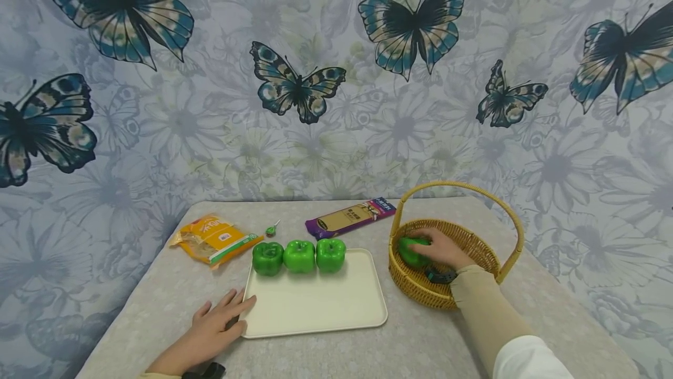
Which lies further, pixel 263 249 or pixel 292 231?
pixel 292 231

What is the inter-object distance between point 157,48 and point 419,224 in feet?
2.537

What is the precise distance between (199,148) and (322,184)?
376 mm

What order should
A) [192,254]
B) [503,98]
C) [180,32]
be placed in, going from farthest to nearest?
[503,98] > [192,254] > [180,32]

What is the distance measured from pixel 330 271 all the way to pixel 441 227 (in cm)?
32.9

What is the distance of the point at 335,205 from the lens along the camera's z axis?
32.78 inches

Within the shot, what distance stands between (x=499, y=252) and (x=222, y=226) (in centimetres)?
75.2

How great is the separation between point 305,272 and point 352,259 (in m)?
0.129

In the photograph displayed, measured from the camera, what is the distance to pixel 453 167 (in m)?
0.856

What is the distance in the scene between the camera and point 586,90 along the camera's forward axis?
0.531 meters

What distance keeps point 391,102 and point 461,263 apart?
476 mm

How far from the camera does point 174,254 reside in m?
0.635

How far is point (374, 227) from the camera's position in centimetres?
75.5

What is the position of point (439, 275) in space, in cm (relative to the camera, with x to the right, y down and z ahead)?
(19.3, 19.9, 51.2)

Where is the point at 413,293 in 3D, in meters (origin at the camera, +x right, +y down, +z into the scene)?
(0.147, 0.252, 0.540)

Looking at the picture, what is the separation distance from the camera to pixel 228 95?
0.640m

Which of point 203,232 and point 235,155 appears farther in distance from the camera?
point 235,155

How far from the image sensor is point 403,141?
77.5 cm

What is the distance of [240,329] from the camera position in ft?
1.511

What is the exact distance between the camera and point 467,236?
2.136 feet

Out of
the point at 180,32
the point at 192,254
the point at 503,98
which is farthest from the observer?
the point at 503,98

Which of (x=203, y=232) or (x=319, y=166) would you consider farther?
(x=319, y=166)

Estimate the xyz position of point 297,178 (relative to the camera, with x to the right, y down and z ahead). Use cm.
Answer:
(-15.5, -3.6, 83.8)
